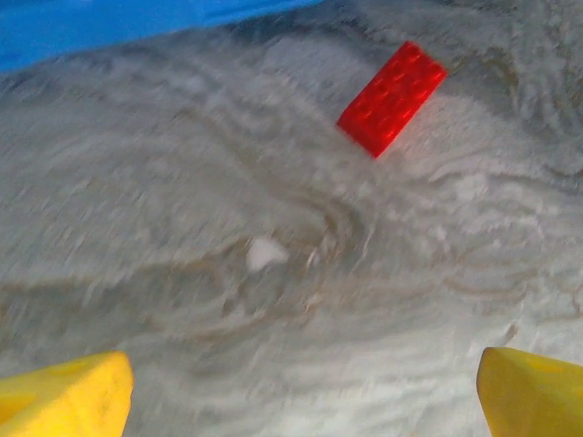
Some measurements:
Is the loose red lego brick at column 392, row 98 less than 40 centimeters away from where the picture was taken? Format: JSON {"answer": true}
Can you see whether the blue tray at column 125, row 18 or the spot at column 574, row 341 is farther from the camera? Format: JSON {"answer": "spot at column 574, row 341"}
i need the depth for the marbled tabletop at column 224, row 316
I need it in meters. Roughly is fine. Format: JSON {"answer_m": 0.20}
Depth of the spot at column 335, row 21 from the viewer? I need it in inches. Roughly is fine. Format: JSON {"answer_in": 10}
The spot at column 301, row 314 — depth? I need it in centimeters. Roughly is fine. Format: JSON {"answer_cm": 21}
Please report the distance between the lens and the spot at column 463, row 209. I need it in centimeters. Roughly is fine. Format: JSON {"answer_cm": 23}
